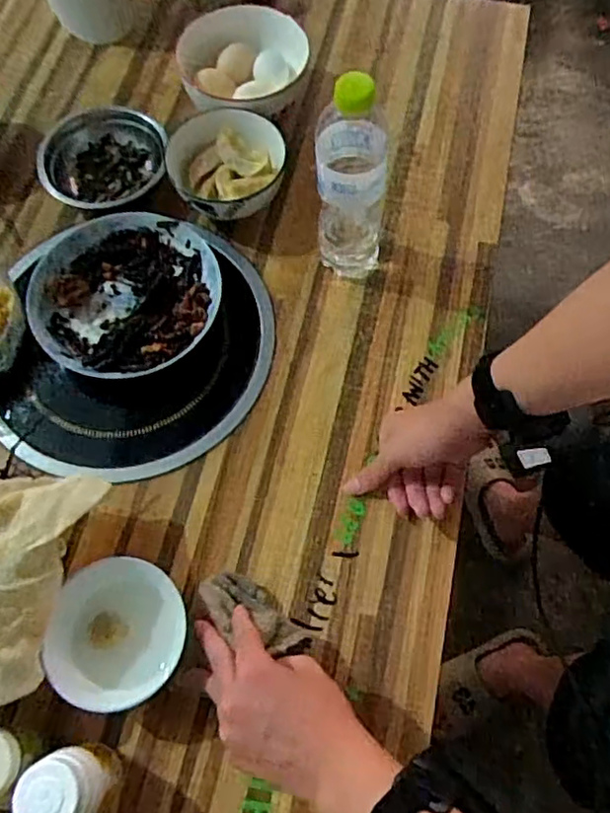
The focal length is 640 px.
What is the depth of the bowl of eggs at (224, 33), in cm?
75.8
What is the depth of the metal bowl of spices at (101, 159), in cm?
73.9
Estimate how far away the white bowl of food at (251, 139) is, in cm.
71.7
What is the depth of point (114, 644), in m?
0.511
